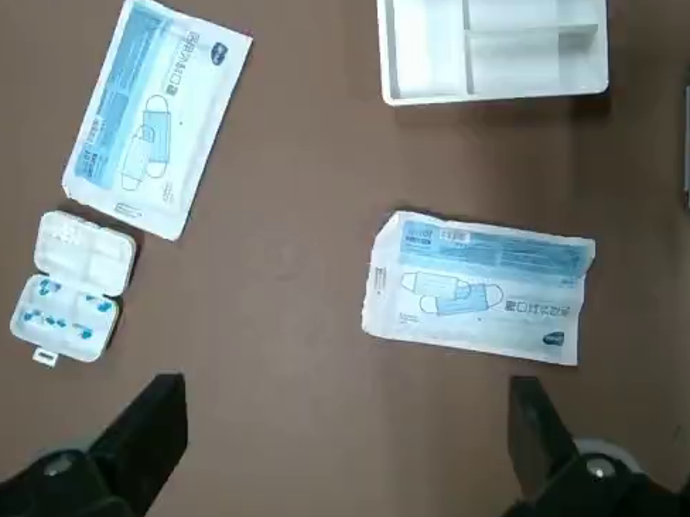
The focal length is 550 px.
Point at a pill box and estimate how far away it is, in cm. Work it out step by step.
Position in the image: (68, 311)
Edge pixels: (50, 364), (92, 224)
Size in pixels = sqrt((92 - 50)**2 + (364 - 224)**2) = 146 px
Real size ~ 17.4 cm
Depth = focal length * real size / size in pixels = 550 * 17.4 / 146 = 65.5 cm
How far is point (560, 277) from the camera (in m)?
0.609
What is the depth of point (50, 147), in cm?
62.9
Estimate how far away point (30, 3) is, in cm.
61.8
